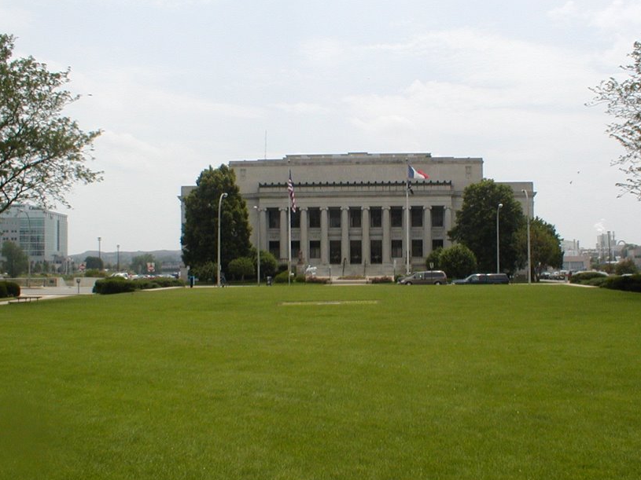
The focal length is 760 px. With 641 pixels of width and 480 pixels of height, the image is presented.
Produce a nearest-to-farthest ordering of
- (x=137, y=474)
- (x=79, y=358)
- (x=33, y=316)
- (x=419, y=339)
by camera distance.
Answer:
(x=137, y=474)
(x=79, y=358)
(x=419, y=339)
(x=33, y=316)

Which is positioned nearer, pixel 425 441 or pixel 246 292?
pixel 425 441

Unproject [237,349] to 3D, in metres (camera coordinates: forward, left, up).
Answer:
(17.34, 1.87, -2.49)

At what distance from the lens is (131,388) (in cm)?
1235

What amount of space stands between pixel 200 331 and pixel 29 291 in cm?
5830

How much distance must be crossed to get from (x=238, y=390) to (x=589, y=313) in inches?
803

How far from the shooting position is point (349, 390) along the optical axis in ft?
39.1

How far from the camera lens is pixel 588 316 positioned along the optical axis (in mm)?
27082

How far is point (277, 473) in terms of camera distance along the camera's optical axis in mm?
7773

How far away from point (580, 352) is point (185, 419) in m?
9.47

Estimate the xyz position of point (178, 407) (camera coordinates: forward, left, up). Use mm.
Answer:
(10835, 2015, -2376)

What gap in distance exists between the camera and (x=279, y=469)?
7.91 metres

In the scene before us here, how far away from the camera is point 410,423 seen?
973 centimetres

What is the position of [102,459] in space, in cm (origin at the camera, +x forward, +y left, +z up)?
(831, 235, -238)

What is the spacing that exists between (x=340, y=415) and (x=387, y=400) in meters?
1.26

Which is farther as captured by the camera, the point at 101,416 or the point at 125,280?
the point at 125,280

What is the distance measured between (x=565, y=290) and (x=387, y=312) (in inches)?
959

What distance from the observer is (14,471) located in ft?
25.9

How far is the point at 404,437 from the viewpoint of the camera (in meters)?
9.03

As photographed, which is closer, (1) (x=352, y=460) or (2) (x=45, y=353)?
(1) (x=352, y=460)

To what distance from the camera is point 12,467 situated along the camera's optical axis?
802 centimetres

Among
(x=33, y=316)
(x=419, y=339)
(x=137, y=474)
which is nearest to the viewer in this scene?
(x=137, y=474)

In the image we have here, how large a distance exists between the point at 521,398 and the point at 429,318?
1497 centimetres
